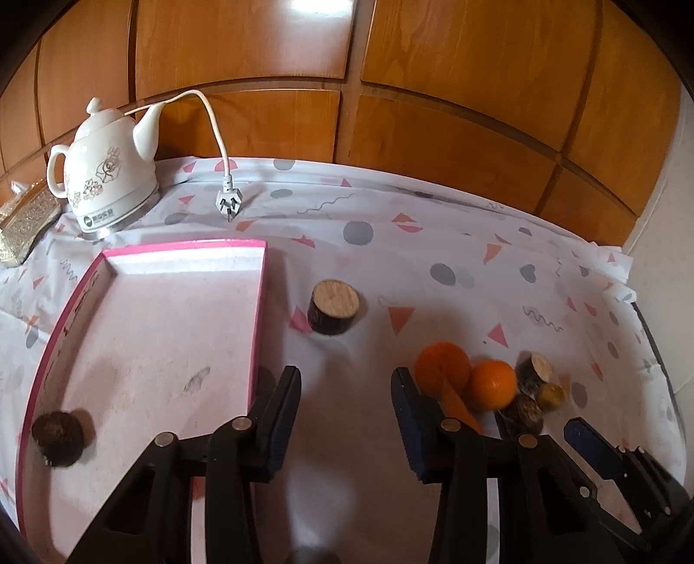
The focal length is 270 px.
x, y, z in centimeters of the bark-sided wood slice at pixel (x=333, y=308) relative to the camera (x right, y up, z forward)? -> -0.7, -0.4, 18.6
